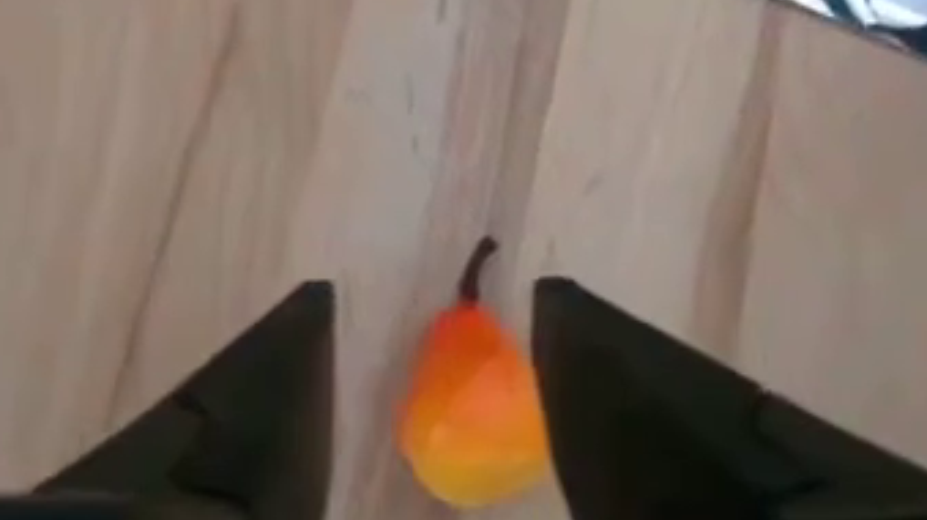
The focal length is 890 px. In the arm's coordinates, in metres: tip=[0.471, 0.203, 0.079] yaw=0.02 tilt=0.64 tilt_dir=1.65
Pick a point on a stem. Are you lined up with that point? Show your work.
Stem: at (485, 244)
Spot straight below the gripper: (416, 352)
Offset right in the image ~ 0.015 m
Offset up in the image ~ 0.023 m
Image right, in the arm's axes = (cos(yaw), sin(yaw)) = (cos(0.02), sin(0.02)) = (1.000, 0.020)
Image up, in the arm's axes = (-sin(yaw), cos(yaw)) = (-0.020, 1.000)
Move = offset right * image right + offset up * image up = 0.015 * (1.000, 0.020) + 0.023 * (-0.020, 1.000) = (0.015, 0.023) m
Target = tip + move = (0.471, 0.203) + (0.015, 0.023) = (0.486, 0.226) m
Length of the move = sqrt(0.015**2 + 0.023**2) = 0.027 m
Lined up (within 0.02 m)? 0.027 >= 0.02, so no
